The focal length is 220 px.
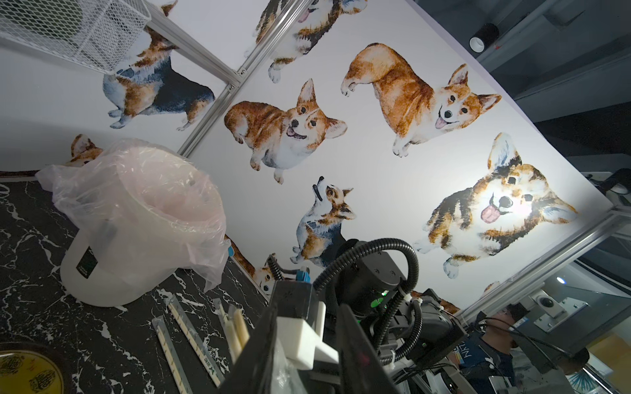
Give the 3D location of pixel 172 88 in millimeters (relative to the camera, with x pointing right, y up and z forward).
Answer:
(-378, 270, 611)

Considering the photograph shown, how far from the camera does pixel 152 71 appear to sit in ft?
1.77

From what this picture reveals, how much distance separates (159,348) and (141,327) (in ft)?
0.17

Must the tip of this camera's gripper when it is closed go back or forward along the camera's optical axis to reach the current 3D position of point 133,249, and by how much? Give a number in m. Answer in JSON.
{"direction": "forward", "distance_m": 0.223}

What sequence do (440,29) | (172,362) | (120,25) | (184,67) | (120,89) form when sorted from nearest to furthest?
(120,25) → (172,362) → (120,89) → (184,67) → (440,29)

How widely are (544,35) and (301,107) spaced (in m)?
2.40

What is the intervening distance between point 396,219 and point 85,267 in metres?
0.74

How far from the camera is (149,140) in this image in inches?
26.62

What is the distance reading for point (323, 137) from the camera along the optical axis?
2.412 feet

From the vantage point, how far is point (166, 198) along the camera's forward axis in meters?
0.44

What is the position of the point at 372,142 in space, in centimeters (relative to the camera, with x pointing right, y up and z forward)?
(20.3, 14.9, 70.5)

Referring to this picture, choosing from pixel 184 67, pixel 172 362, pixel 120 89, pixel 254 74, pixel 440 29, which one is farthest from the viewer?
pixel 254 74

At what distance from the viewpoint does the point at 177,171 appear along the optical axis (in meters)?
0.47

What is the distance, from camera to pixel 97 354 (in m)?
0.36

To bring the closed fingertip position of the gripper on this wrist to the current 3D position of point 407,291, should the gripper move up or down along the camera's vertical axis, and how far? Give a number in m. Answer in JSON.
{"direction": "down", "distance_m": 0.041}

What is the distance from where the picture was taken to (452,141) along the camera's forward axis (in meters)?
0.66

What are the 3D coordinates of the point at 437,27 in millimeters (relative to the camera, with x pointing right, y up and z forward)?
(377, 451, 642)

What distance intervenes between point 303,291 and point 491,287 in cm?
77.8

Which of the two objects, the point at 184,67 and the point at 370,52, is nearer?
the point at 184,67

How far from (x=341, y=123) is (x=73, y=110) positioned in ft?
2.17

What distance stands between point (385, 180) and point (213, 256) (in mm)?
543

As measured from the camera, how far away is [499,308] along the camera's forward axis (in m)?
0.63

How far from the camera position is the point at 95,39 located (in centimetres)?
30.2

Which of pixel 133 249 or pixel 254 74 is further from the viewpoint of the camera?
pixel 254 74

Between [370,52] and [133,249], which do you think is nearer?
[133,249]

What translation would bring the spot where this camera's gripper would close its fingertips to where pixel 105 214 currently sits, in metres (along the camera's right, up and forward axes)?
(-0.287, 0.022, 0.216)

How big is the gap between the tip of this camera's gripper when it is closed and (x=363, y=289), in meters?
0.14
